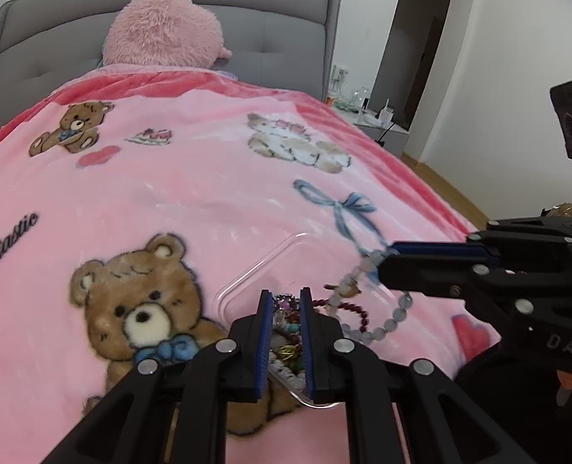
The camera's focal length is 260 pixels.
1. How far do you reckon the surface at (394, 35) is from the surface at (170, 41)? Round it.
approx. 345 centimeters
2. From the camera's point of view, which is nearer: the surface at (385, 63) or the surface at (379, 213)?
the surface at (379, 213)
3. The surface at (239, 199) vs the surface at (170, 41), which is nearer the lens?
the surface at (239, 199)
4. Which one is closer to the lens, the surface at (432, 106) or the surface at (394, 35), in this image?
the surface at (432, 106)
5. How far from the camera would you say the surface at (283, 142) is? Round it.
approx. 49 centimeters
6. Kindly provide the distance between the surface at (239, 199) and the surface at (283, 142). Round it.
approx. 23 centimeters
